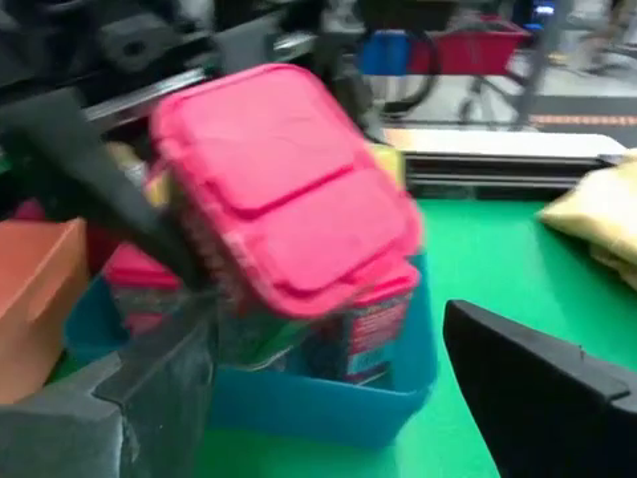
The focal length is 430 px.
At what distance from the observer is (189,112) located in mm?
105

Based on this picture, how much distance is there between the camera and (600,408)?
6.3cm

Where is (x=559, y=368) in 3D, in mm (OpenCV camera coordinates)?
(39, 21, 71)

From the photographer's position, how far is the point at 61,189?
0.479ft

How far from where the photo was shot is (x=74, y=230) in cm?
25.0

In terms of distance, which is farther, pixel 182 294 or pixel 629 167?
pixel 629 167

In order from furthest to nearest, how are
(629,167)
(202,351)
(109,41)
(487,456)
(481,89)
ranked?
(481,89) → (629,167) → (487,456) → (109,41) → (202,351)

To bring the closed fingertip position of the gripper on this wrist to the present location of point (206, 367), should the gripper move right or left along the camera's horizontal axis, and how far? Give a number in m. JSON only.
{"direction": "left", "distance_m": 0.030}

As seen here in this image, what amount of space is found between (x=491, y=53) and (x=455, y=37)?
226 millimetres

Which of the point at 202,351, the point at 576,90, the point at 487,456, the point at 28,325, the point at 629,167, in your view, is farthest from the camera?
the point at 576,90

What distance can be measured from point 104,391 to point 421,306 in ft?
0.68

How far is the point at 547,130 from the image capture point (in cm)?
276.3

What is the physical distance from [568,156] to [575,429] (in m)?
0.52

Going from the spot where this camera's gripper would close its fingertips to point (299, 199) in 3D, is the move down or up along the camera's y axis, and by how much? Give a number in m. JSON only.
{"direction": "up", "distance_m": 0.029}

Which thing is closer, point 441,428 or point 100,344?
point 100,344

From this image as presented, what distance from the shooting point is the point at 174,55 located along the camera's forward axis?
16.8cm

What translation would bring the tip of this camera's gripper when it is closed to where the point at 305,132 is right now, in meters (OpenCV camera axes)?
(-0.008, -0.047, 0.001)

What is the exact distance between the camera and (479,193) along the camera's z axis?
454 mm

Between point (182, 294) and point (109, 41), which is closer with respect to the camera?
point (109, 41)

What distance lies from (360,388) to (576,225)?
0.977 ft

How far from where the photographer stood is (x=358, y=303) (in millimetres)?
214

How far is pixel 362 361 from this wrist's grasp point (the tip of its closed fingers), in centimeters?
15.2

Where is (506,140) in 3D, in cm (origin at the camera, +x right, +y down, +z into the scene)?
(23.3, -12.3, 54.6)

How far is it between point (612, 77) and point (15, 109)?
4573 mm

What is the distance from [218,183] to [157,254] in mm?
55

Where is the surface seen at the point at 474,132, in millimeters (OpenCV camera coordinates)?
(201, -139, 567)

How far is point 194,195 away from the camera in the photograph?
0.10m
